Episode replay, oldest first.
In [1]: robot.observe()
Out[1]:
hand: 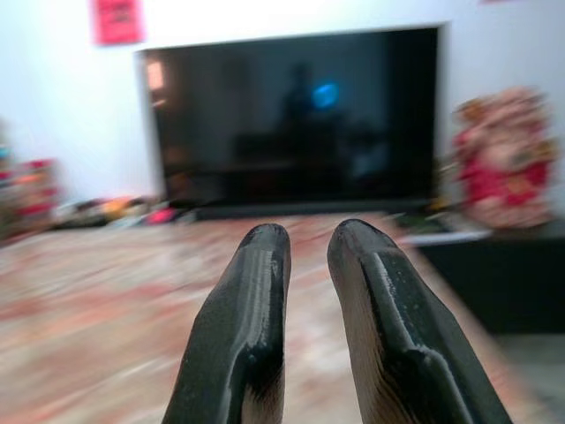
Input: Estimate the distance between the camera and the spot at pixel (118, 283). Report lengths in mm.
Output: 537
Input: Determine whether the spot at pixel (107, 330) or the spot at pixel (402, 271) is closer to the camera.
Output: spot at pixel (402, 271)
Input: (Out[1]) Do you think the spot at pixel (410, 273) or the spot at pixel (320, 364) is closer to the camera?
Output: spot at pixel (410, 273)
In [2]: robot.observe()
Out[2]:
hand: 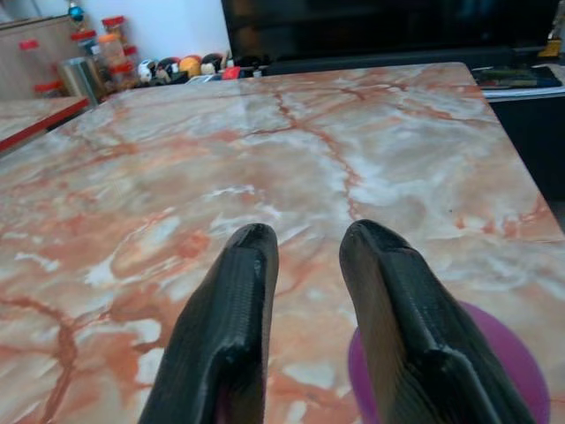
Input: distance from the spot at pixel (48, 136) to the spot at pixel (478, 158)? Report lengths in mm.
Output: 805
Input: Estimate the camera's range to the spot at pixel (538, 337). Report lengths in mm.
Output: 234
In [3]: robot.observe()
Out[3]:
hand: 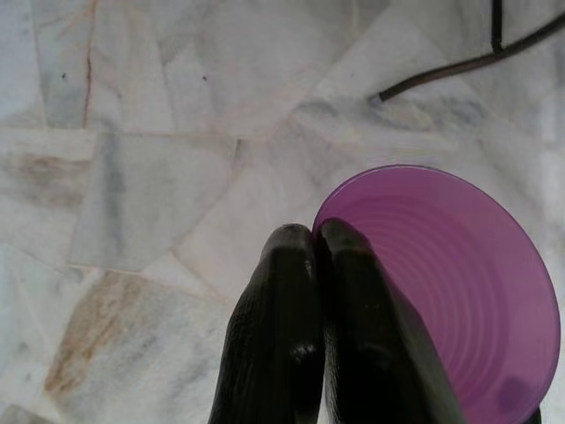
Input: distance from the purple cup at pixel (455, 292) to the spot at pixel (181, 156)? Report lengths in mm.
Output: 755
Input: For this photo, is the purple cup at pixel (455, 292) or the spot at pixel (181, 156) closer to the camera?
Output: purple cup at pixel (455, 292)
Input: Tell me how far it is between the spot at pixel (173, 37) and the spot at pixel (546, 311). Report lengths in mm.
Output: 958
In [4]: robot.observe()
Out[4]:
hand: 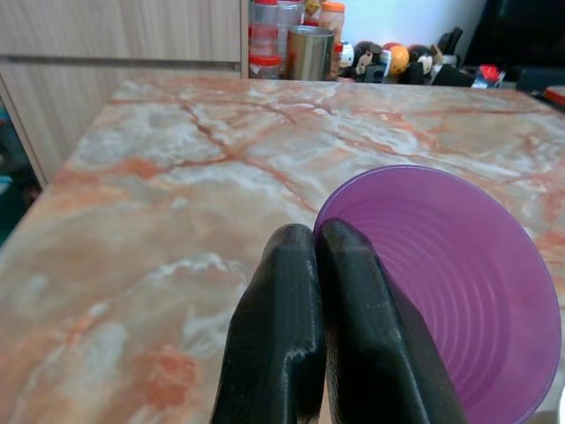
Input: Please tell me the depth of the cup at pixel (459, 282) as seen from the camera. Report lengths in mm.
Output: 126
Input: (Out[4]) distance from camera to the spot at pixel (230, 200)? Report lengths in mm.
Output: 385
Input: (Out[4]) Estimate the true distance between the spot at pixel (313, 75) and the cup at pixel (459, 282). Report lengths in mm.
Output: 1061
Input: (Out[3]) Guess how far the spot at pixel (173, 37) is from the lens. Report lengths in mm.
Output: 874
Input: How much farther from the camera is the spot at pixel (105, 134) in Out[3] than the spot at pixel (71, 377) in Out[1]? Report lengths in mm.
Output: 508
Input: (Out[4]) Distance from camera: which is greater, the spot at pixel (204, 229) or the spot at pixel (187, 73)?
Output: spot at pixel (187, 73)
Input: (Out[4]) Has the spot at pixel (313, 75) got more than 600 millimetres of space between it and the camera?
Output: yep
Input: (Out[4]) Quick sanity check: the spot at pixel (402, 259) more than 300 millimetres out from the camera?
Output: nope
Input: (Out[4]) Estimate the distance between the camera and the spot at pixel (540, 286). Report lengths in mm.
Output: 104
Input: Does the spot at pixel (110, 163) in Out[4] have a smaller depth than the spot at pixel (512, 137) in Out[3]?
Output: yep
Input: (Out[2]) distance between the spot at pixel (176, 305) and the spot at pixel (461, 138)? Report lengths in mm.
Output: 408
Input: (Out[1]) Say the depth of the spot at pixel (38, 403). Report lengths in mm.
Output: 309
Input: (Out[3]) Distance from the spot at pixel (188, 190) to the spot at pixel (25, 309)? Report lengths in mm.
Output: 440
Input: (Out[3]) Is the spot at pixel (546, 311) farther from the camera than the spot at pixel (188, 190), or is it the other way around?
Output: spot at pixel (188, 190)
